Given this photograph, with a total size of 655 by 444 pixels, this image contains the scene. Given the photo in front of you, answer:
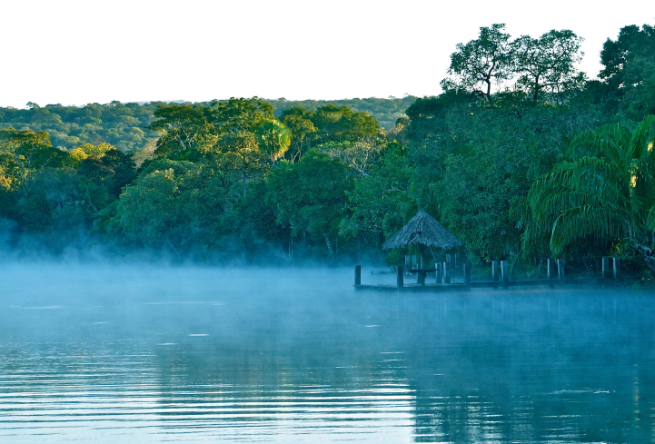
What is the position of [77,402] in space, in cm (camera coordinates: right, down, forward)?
(-282, 204, 1044)

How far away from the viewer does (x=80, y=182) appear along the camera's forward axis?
69801mm

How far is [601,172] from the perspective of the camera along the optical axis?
2795cm

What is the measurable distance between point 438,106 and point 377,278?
10.7 meters

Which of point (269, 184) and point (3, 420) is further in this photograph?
point (269, 184)

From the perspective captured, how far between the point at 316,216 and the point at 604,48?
61.2 ft

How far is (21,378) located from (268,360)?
11.9ft

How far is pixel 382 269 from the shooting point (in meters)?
50.9

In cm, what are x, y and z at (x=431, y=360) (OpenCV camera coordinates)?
(154, 207, 1381)

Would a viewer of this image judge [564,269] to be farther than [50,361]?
Yes

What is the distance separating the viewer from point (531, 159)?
3185cm

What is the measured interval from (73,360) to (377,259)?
40.4 meters

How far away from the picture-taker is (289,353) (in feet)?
49.2

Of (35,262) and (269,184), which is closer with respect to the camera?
(269,184)

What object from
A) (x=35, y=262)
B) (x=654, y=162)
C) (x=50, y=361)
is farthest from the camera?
(x=35, y=262)

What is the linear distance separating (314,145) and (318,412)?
203 ft

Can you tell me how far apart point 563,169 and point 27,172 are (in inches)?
2208

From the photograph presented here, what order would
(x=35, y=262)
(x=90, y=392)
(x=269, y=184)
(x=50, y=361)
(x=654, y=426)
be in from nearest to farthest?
(x=654, y=426) < (x=90, y=392) < (x=50, y=361) < (x=269, y=184) < (x=35, y=262)

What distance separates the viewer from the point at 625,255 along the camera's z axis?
29.7 m

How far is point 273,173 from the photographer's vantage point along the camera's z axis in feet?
181

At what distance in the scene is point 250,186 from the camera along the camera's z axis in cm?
5849

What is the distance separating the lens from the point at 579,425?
8.74 m

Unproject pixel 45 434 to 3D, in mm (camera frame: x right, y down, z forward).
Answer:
(-2635, 1989, 8669)
